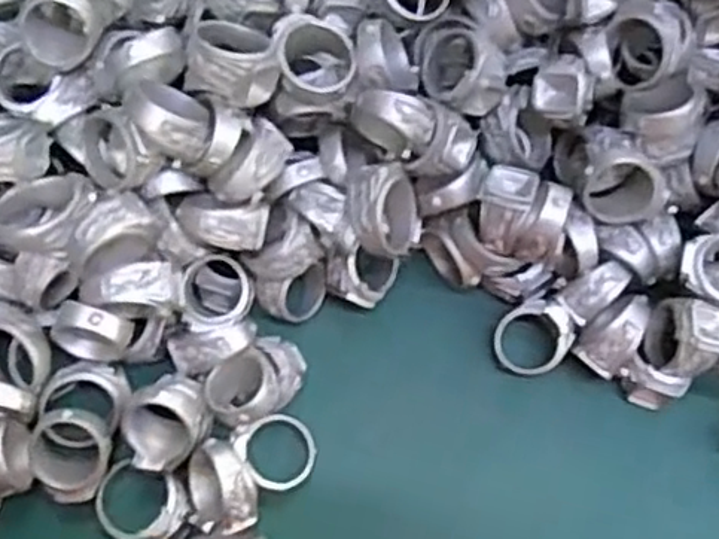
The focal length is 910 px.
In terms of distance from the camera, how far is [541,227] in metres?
0.267

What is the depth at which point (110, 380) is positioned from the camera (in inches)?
10.80

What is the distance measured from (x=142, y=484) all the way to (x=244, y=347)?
0.189 feet

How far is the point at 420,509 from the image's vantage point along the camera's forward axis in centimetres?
28.6

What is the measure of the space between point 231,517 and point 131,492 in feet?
0.139

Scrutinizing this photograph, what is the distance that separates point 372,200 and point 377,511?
0.320 ft

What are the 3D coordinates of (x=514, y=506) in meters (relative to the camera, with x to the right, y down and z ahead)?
(0.049, 0.075, 0.289)

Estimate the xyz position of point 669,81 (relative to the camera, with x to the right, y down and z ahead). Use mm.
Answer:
(97, -59, 289)

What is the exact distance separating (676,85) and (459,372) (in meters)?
0.113

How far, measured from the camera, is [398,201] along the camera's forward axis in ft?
0.923

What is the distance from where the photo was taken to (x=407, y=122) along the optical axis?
262 millimetres

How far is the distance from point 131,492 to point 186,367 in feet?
0.150

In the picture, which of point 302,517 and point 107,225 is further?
point 302,517

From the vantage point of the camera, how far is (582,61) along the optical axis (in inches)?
11.04

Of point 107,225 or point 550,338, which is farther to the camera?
point 550,338

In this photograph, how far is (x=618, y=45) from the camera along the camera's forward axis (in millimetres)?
293

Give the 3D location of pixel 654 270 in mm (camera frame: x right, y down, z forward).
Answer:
(93, 0, 291)

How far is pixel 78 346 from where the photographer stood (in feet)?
0.893

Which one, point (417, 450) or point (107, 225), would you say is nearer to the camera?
point (107, 225)

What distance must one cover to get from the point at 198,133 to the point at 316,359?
0.084 meters

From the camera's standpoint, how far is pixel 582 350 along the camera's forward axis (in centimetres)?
28.6
